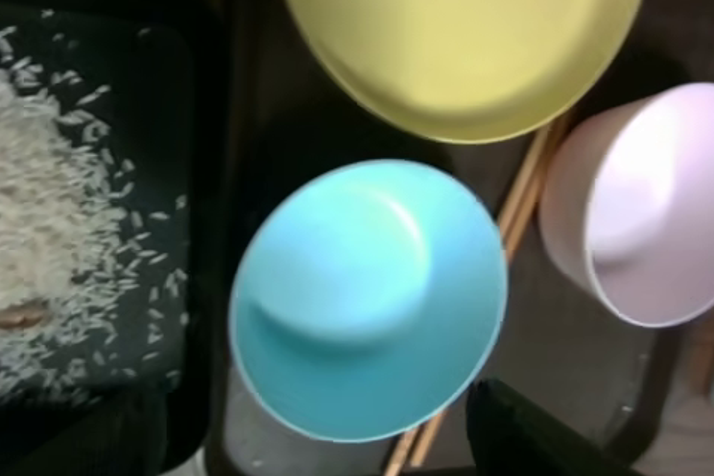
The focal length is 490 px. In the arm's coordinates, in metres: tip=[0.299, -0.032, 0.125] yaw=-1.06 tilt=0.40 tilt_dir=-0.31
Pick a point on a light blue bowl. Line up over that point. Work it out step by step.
Light blue bowl: pixel (371, 296)
Where the gripper would land: (238, 281)
Gap right in the image ≈ 0.073 m
Gap up in the image ≈ -0.026 m
Image right, in the arm's axes = (cos(yaw), sin(yaw)) = (cos(-1.06), sin(-1.06)) = (0.489, -0.872)
Image up, in the arm's axes = (-sin(yaw), cos(yaw)) = (0.872, 0.489)
Move = gap right × image right + gap up × image up = 0.073 × (0.489, -0.872) + (-0.026) × (0.872, 0.489) = (0.013, -0.076) m
Target = tip + move = (0.299, -0.032) + (0.013, -0.076) = (0.312, -0.108) m
Distance to move = √(0.013² + (-0.076)²) = 0.077 m
Lined up before the move (within 0.02 m)? 0.077 ≥ 0.02, so no
